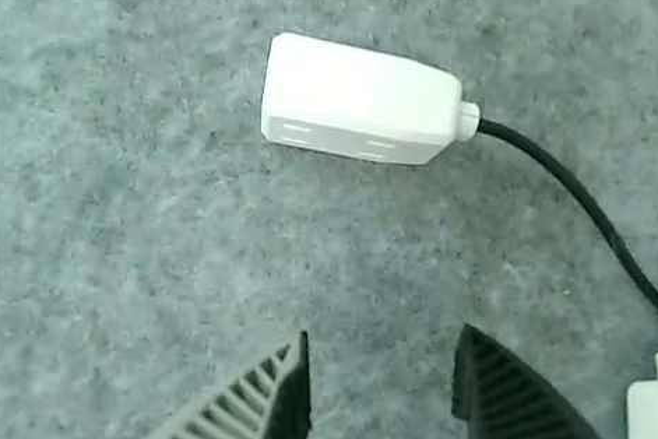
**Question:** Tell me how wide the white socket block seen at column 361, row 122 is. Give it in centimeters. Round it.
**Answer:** Close to 3 cm.

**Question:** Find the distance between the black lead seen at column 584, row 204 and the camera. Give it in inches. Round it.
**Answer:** I'd estimate 7 in.

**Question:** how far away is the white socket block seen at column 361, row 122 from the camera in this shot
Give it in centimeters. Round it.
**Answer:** Estimated at 16 cm.

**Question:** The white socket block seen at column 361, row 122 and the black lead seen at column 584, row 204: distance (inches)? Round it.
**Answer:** Straight line: 3 in.

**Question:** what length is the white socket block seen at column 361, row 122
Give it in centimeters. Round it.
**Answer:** Roughly 6 cm at its longest.

